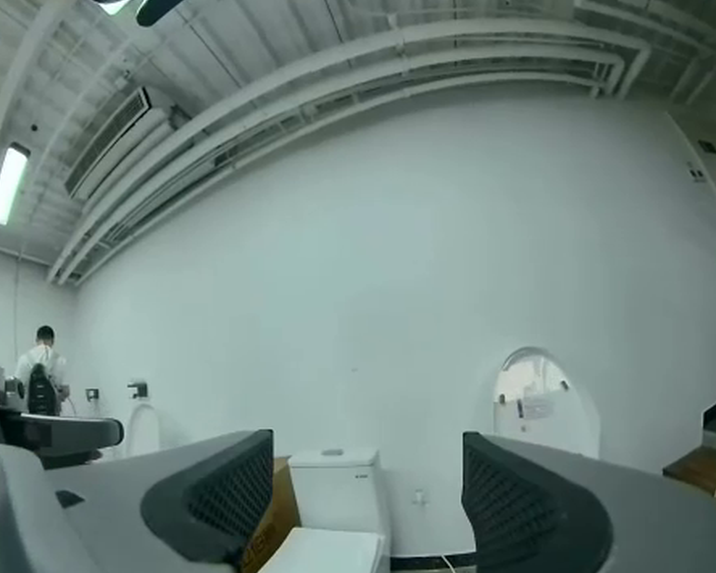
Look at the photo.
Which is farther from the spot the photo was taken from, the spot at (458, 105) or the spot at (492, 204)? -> the spot at (458, 105)
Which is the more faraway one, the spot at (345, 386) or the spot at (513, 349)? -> the spot at (345, 386)
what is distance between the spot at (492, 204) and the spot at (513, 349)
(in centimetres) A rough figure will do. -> about 68 cm
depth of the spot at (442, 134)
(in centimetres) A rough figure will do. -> about 124 cm
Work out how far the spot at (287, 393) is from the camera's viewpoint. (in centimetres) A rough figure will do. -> about 109 cm
